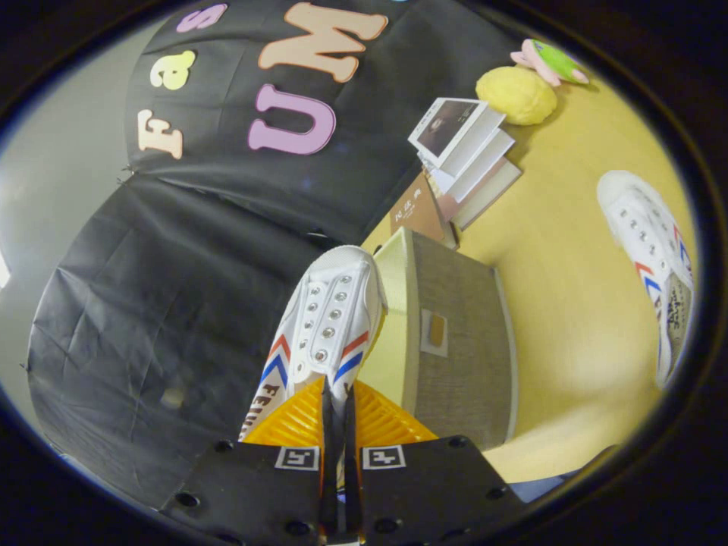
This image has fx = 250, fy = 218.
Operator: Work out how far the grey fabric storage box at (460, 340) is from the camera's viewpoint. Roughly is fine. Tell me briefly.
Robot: It's about 201 mm away.
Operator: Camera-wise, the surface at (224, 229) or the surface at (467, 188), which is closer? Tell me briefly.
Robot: The nearer one is the surface at (467, 188).
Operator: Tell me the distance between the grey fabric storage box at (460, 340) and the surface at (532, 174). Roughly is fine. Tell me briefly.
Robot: Close to 331 mm.
